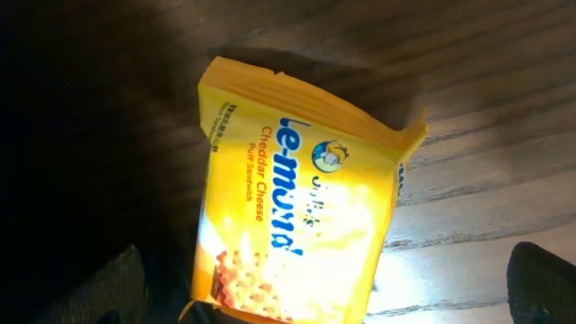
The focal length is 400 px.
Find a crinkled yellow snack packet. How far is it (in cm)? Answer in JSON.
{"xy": [307, 162], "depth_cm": 9.8}
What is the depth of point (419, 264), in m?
0.128
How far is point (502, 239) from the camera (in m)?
0.122
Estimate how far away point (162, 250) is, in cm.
13.6
